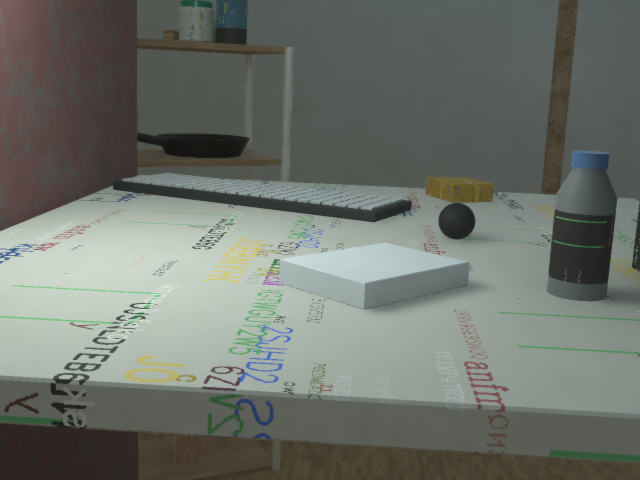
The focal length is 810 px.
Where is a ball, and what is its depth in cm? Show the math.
Position in the image: (456, 221)
Opposite edges: (438, 221), (474, 221)
Apparent span = 474 - 438 = 36 px
Actual span ≈ 4.1 cm
Distance from the camera = focal length * actual span / apparent span = 810 * 4.1 / 36 = 92.2 cm
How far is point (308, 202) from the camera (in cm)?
109.4
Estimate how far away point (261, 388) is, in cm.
47.0
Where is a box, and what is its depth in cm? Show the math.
Position in the image: (459, 189)
Opposite edges: (426, 190), (492, 190)
Apparent span = 492 - 426 = 66 px
Actual span ≈ 10.8 cm
Distance from the camera = focal length * actual span / apparent span = 810 * 10.8 / 66 = 132.5 cm
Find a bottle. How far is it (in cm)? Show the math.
Position in the image: (583, 230)
Opposite edges: (575, 299), (591, 151)
Apparent span = sqrt((591 - 575)^2 + (299 - 151)^2) = 149 px
Actual span ≈ 12.7 cm
Distance from the camera = focal length * actual span / apparent span = 810 * 12.7 / 149 = 69.0 cm
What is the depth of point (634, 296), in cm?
71.8
